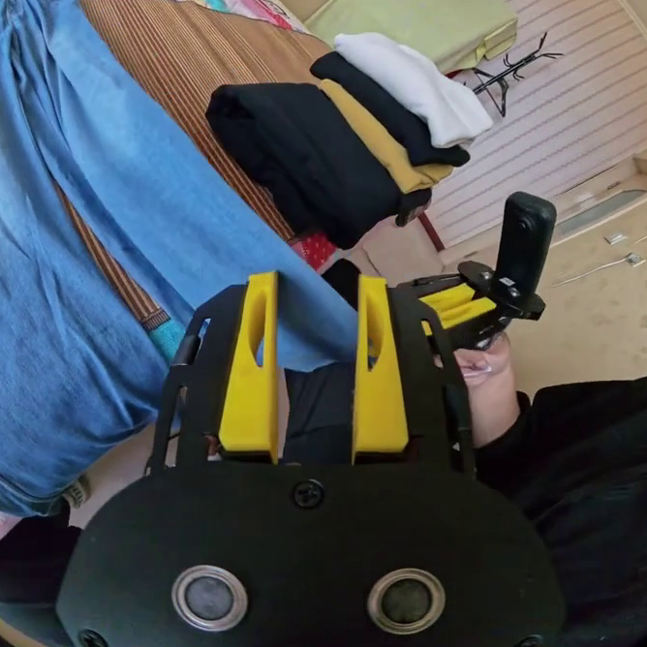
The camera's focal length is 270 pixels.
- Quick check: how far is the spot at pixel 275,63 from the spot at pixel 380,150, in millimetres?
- 500 millimetres
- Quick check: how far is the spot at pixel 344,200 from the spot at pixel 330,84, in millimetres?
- 359 millimetres
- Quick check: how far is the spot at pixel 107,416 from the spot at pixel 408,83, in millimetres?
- 805 millimetres
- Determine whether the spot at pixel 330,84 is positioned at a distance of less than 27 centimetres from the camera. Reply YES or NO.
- NO
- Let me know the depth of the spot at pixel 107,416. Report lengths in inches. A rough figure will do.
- 10 inches
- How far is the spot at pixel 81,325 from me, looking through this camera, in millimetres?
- 223 millimetres
